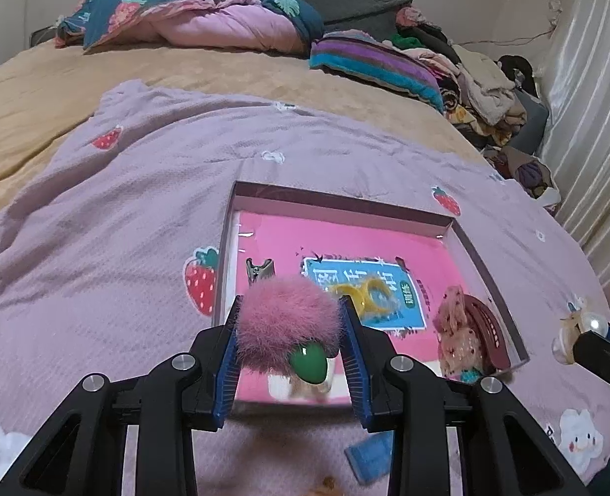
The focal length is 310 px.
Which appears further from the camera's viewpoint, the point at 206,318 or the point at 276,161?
the point at 276,161

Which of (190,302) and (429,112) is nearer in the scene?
(190,302)

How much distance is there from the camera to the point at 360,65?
3.286 feet

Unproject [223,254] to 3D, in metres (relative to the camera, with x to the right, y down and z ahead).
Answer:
(-0.069, 0.006, 0.255)

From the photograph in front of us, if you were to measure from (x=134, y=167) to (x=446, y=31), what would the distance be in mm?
2351

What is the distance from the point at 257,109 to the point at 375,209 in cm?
31.9

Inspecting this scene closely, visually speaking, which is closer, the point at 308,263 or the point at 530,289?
the point at 308,263

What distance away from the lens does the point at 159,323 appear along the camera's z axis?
0.216 m

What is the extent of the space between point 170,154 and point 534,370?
1.798 feet

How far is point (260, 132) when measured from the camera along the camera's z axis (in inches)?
18.42

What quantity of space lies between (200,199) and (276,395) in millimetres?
220

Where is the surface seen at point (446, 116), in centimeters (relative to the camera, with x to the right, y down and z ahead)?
(81.3, -73.1, 147.6)

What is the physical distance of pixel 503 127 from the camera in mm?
1494

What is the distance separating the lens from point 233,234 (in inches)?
12.12

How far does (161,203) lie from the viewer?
297 millimetres

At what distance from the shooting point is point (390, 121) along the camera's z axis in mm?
771

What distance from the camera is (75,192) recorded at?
0.845 feet
